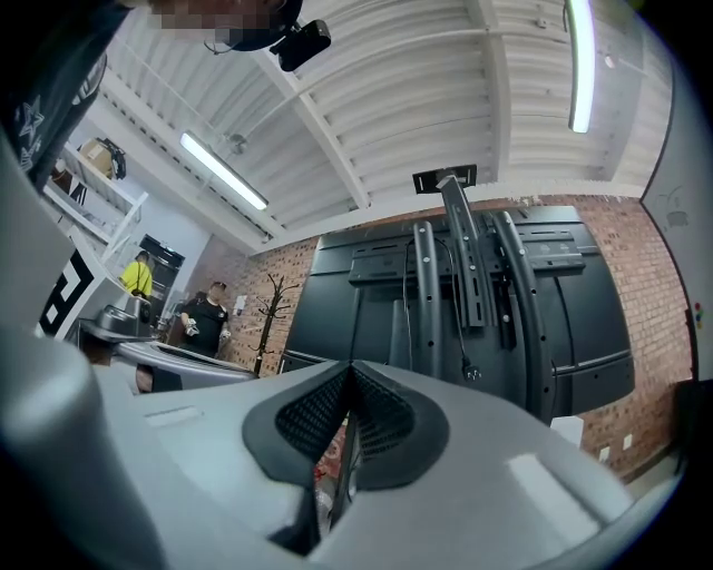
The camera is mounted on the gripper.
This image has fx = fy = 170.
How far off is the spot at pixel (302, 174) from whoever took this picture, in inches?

66.0 inches.

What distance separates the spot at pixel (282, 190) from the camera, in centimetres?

190.2 centimetres.

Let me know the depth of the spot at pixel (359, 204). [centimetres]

177.8 centimetres.

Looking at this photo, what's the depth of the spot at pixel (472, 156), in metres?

1.213 metres.

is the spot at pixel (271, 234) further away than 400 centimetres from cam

No.

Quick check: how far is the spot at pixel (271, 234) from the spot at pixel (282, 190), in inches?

32.5 inches.

